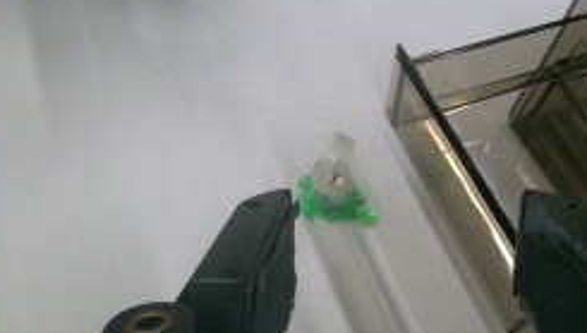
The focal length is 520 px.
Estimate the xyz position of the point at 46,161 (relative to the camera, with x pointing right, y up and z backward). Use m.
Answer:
(-0.085, 0.001, -0.193)

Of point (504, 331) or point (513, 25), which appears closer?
point (504, 331)

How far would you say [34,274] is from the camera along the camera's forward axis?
17.0 cm

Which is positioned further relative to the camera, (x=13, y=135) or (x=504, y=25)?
(x=504, y=25)

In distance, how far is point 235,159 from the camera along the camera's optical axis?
0.197m

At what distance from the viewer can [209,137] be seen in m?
0.202

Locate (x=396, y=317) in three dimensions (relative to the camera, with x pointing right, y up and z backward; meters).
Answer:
(0.033, -0.049, -0.163)

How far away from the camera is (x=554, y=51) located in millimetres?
173

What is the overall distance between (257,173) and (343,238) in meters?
0.040

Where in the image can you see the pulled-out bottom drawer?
(477, 171)

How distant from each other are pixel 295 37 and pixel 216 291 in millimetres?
184

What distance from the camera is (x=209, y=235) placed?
179 mm

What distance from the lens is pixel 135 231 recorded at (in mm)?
179

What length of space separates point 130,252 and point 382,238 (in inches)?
3.28

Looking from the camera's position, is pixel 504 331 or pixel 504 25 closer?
pixel 504 331

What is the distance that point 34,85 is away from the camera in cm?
21.3

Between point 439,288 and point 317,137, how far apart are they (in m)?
0.074

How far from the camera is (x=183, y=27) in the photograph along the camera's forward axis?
23.4cm
